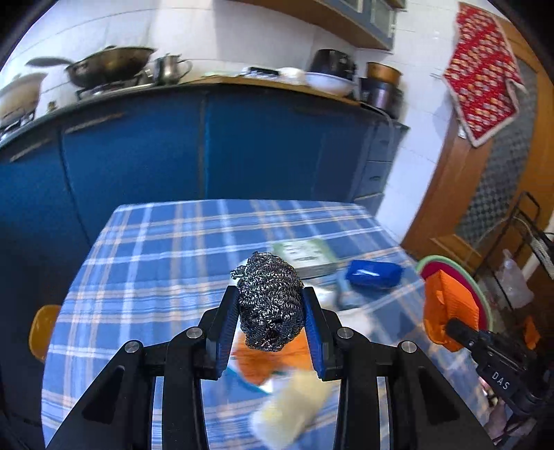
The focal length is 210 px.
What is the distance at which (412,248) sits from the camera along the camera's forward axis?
4.040 feet

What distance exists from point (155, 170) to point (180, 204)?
0.177 m

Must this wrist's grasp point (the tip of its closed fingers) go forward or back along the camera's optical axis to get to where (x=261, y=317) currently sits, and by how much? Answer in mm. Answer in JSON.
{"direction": "back", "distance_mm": 27}

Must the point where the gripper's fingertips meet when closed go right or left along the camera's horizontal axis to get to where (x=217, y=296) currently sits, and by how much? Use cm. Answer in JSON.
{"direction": "left", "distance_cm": 6.7}

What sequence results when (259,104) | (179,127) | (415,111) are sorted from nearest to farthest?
(179,127) < (259,104) < (415,111)

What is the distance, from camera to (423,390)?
4.4 cm

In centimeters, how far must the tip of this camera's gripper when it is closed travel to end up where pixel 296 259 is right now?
15.0

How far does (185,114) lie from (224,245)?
1.204 ft

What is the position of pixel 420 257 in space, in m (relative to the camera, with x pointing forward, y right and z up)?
(1.190, 0.997, -0.140)

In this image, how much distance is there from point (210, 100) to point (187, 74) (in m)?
0.533

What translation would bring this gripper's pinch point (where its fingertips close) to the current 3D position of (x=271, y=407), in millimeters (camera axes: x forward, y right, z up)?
(3, 0, -104)

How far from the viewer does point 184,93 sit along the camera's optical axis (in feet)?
1.312

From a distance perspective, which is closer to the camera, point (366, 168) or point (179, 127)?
point (179, 127)

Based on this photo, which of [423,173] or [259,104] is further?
[423,173]

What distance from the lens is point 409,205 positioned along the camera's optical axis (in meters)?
1.227

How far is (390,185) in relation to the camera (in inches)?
51.14

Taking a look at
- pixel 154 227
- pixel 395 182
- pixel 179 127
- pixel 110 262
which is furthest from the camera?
pixel 395 182

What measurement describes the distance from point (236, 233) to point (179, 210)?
0.132m

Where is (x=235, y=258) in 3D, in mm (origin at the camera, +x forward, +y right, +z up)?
(305, -54, -32)

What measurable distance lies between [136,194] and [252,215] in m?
0.345

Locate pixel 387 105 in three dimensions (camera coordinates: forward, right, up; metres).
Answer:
(0.894, 0.641, 0.728)

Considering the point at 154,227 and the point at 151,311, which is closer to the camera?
the point at 151,311

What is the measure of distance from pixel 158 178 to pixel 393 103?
121.2cm

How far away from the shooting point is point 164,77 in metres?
0.591

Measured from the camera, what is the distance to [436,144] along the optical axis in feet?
3.038

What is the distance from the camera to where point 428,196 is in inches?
41.12

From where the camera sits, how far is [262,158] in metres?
0.653
